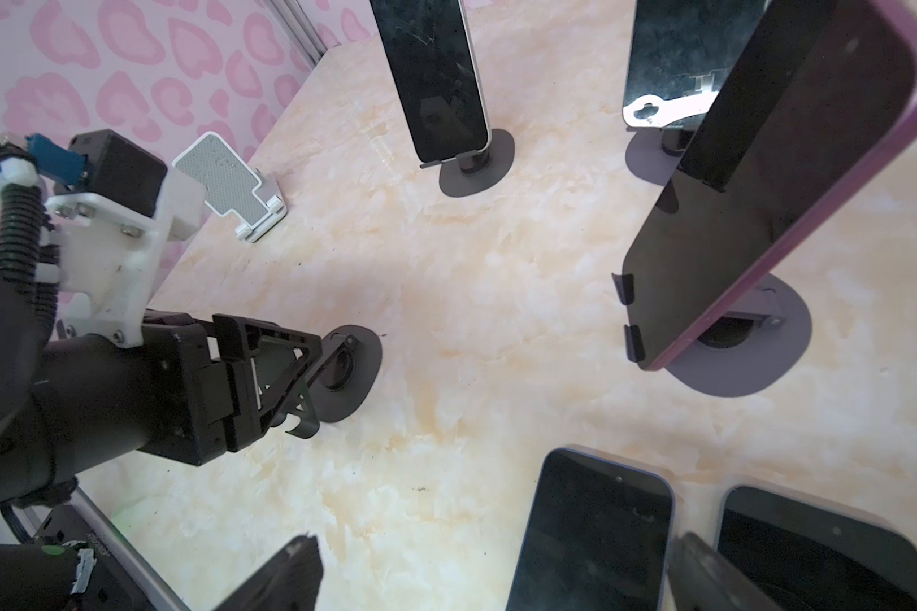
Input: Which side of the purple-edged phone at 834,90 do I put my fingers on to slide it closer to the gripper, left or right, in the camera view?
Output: right
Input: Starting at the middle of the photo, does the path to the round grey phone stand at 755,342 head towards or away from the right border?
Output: towards
